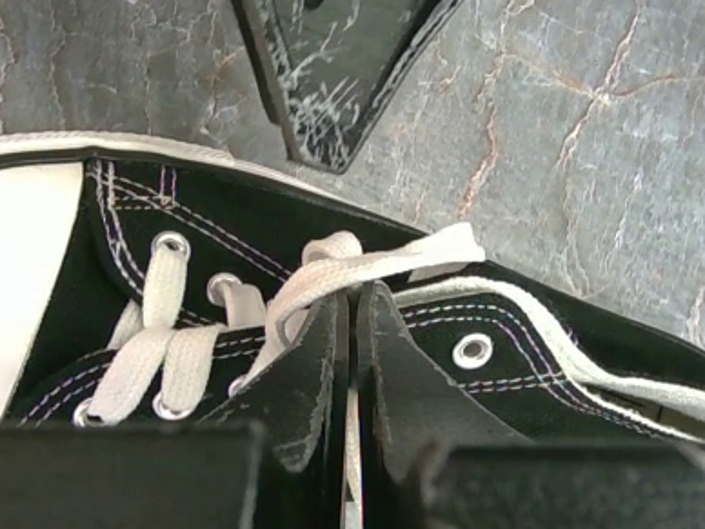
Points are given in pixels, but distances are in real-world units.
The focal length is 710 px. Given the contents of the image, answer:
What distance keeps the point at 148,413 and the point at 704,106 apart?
21.7cm

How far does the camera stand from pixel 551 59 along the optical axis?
23.9cm

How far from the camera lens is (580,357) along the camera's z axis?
0.569 feet

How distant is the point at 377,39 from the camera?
5.16 inches

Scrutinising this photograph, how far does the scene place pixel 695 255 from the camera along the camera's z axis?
249 millimetres

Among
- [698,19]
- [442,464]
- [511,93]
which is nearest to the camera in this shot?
[442,464]

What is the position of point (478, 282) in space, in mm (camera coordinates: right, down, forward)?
(28, 4, 161)

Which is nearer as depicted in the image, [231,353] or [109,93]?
[231,353]

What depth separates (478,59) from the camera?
23.2 centimetres

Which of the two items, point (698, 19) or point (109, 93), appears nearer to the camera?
point (109, 93)

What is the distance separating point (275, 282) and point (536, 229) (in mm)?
97

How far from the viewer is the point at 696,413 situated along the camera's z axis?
18.0cm

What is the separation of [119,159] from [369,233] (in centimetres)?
6.6

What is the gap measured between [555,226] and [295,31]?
13.8cm

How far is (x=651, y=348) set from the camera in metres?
0.195

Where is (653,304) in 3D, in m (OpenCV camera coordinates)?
(0.103, 0.014, 0.243)

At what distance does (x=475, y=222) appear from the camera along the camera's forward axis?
0.229m
